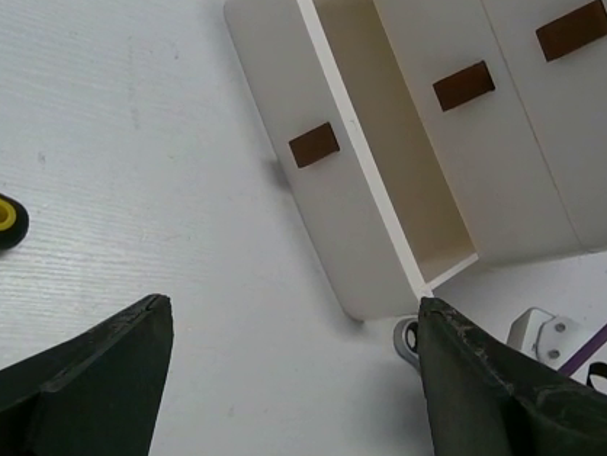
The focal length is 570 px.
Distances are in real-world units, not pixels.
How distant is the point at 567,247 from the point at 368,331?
157 millimetres

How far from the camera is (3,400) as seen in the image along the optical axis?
79mm

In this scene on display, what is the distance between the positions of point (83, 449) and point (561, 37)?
1.074 ft

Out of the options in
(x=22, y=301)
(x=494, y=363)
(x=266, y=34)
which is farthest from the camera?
(x=266, y=34)

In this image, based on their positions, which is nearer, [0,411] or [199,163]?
[0,411]

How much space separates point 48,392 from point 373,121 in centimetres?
43.4

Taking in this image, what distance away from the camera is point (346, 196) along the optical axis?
0.388 meters

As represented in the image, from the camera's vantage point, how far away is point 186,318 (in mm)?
354

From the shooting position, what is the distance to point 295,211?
42.5cm

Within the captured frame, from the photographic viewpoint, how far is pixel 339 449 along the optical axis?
0.399m

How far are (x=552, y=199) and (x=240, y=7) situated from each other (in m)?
0.252

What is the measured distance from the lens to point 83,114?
345mm

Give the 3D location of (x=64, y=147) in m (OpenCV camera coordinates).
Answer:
(-0.139, -0.047, 0.334)

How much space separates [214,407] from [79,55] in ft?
0.758

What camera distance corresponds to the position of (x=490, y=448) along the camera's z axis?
8.6 cm

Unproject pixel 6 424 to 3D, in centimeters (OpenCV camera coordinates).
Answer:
(-3.7, 2.5, 7.1)

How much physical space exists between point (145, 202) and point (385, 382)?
0.227 meters

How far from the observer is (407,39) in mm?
398

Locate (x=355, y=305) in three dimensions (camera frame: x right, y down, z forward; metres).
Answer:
(0.038, 0.058, 0.422)

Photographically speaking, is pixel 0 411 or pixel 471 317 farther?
pixel 471 317

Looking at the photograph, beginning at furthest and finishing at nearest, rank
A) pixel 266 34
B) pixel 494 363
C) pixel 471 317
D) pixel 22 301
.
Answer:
pixel 471 317, pixel 266 34, pixel 22 301, pixel 494 363

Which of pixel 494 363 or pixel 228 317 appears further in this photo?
pixel 228 317

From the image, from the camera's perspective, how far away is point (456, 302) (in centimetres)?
51.0
